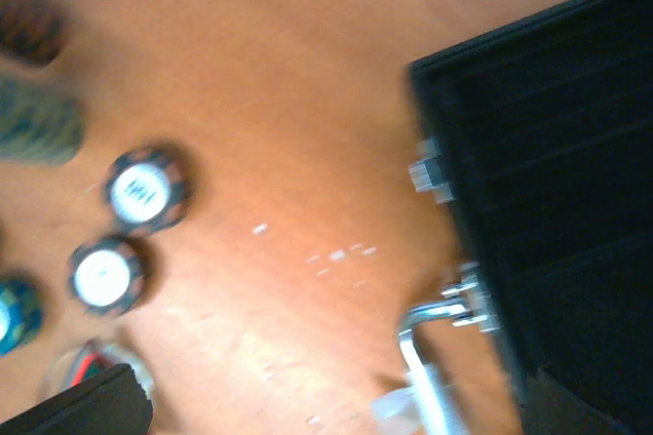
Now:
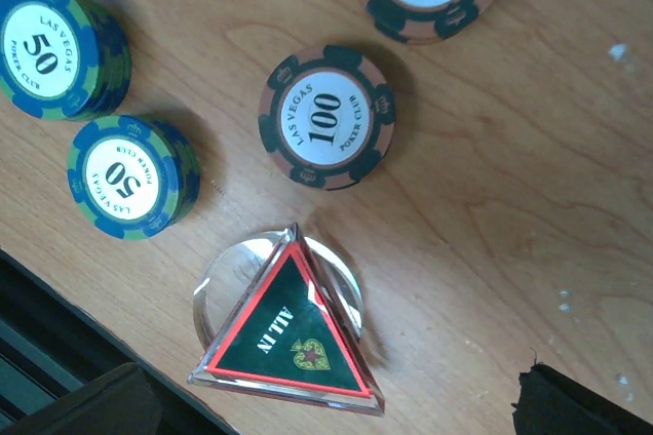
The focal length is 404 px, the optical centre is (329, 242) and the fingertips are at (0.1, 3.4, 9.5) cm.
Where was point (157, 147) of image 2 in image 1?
[8, 298]
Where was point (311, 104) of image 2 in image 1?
[93, 270]
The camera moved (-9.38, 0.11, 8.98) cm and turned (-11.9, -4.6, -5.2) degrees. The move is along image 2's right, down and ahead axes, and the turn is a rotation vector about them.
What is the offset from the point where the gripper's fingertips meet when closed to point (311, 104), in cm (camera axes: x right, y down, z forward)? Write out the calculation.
In image 1: (93, 270)
Lens distortion: small
Without the rotation = (93, 270) rotated by (11.9, 4.6, 5.2) degrees = (134, 167)
Shift in x = 134 - 311 = -177 px
Pixels from centre = 134 - 329 = -195 px
Depth = (focal length · move right - pixels from centre · move ahead) / shift = (404 · (-9.38) - (-195) · 8.98) / (-177) = (-3789.52 - (-1751.1)) / (-177) = -2038.42 / (-177) = 11.5 cm
Right of the camera = (x - centre x) · depth / focal length = (311 - 329) · 11.5 / 404 = -0.5 cm
Down from the camera = (y - centre y) · depth / focal length = (104 - 242) · 11.5 / 404 = -3.9 cm
Offset = (right, down, depth) - fingertips = (-0.5, -3.9, 11.5) - (0.1, 3.4, 9.5) = (-0.6, -7.3, 2.0) cm
Between the fingers? no
